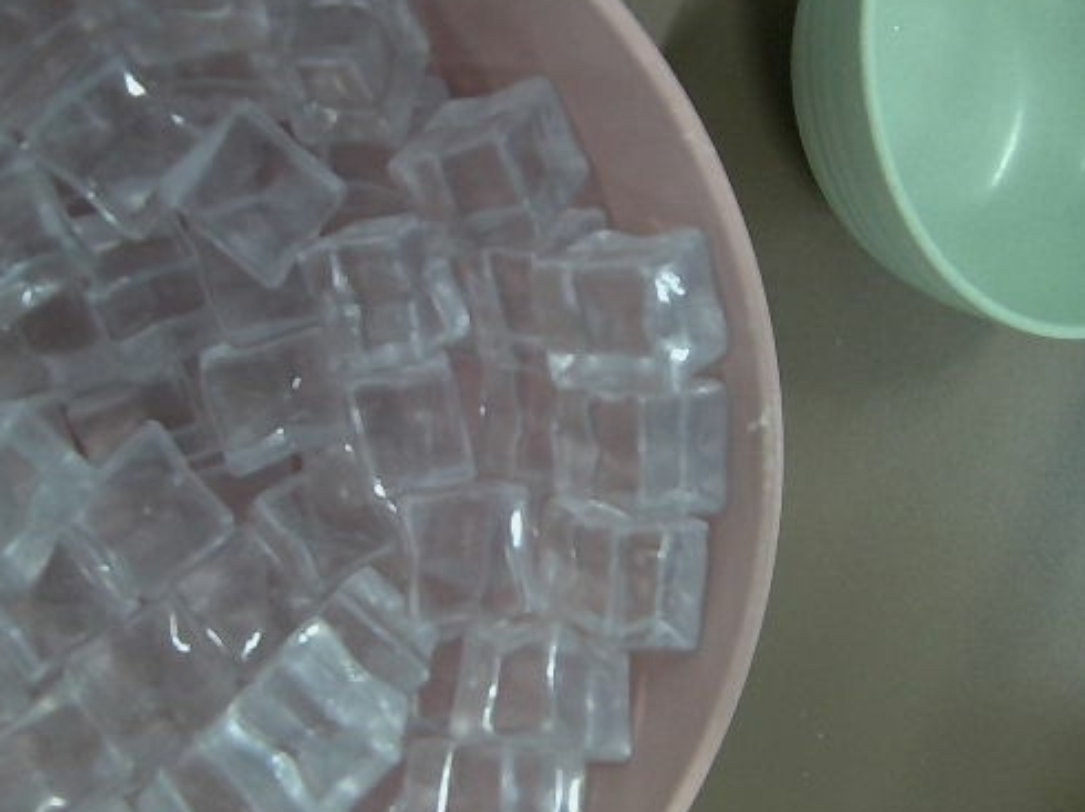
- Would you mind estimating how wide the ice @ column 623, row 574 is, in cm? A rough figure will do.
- Best guess: 2 cm.
